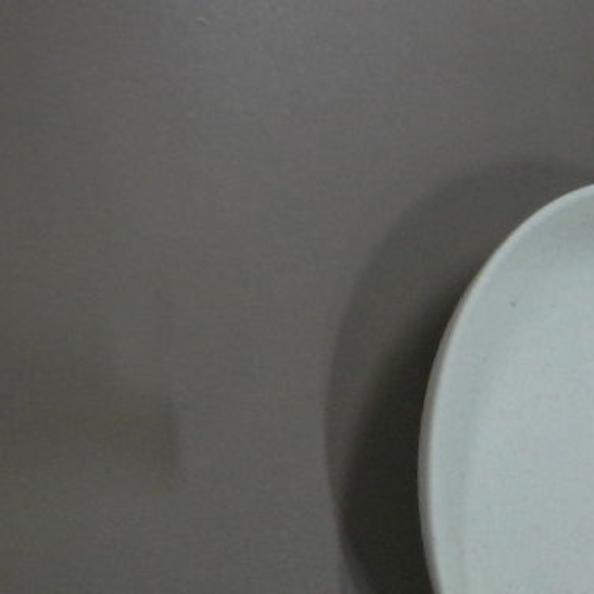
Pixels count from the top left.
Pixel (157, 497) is 0.000 m above the table.
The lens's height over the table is 0.234 m.
